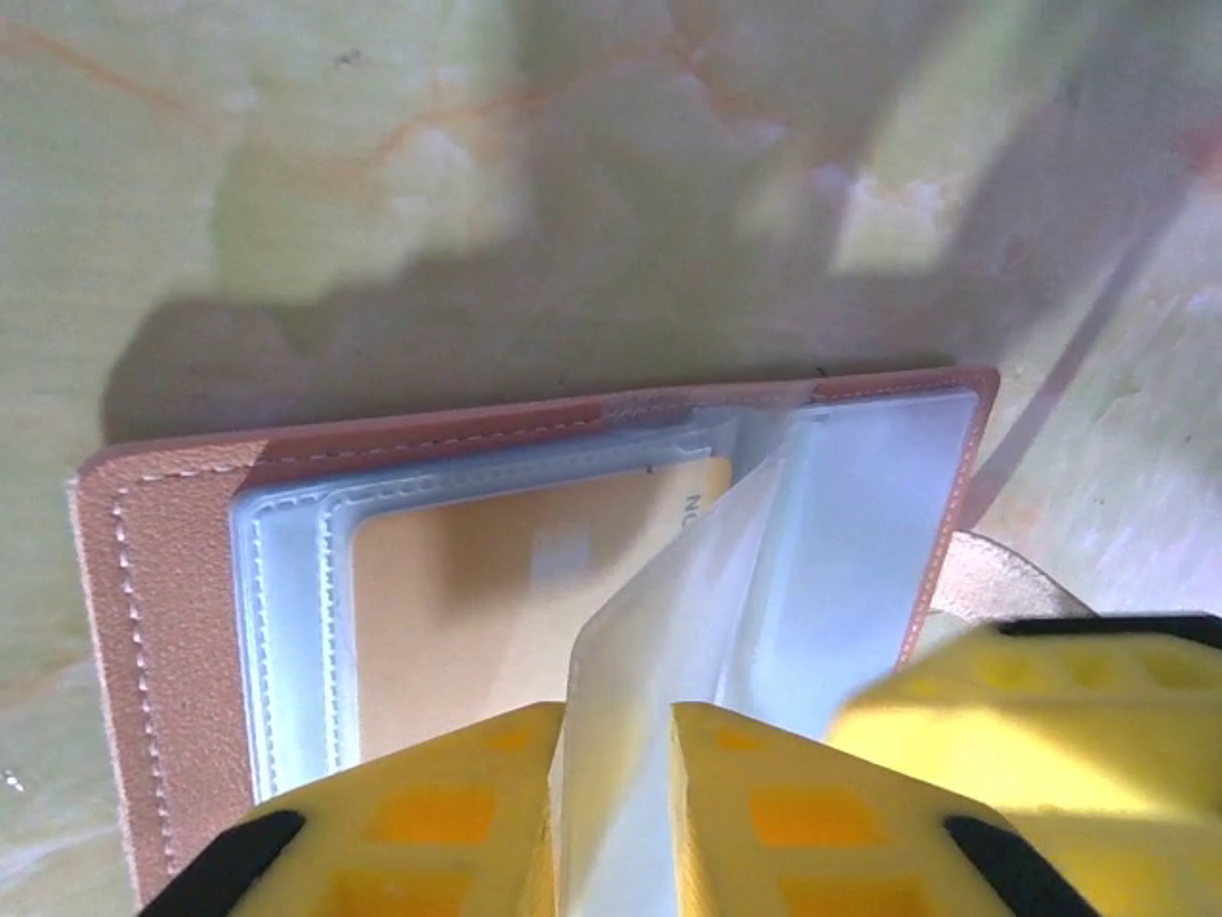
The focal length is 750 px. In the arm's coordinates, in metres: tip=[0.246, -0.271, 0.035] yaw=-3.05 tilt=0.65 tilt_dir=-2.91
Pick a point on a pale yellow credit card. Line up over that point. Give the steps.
Pale yellow credit card: pixel (478, 593)
Going straight down, the gripper lands at: (570, 646)
Error right in the picture ≈ -0.012 m
Error up in the picture ≈ 0.012 m
Picture right, in the arm's axes = (cos(yaw), sin(yaw)) = (cos(-3.05), sin(-3.05)) = (-0.996, -0.091)
Picture up, in the arm's axes = (-sin(yaw), cos(yaw)) = (0.091, -0.996)
Move = error right × picture right + error up × picture up = -0.012 × (-0.996, -0.091) + 0.012 × (0.091, -0.996) = (0.013, -0.011) m
Goal = tip + move = (0.246, -0.271) + (0.013, -0.011) = (0.259, -0.282) m
Distance to move = √(0.013² + (-0.011)²) = 0.017 m
Already lined up (within 0.02 m)? 0.017 < 0.02, so yes
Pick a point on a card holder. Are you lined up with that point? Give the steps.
Card holder: pixel (231, 549)
Going straight down, the gripper lands at: (570, 646)
Error right in the picture ≈ -0.038 m
Error up in the picture ≈ 0.026 m
Picture right, in the arm's axes = (cos(yaw), sin(yaw)) = (cos(-3.05), sin(-3.05)) = (-0.996, -0.091)
Picture up, in the arm's axes = (-sin(yaw), cos(yaw)) = (0.091, -0.996)
Move = error right × picture right + error up × picture up = -0.038 × (-0.996, -0.091) + 0.026 × (0.091, -0.996) = (0.040, -0.022) m
Goal = tip + move = (0.246, -0.271) + (0.040, -0.022) = (0.286, -0.293) m
Distance to move = √(0.040² + (-0.022)²) = 0.046 m
Lined up (within 0.02 m)? 0.046 ≥ 0.02, so no
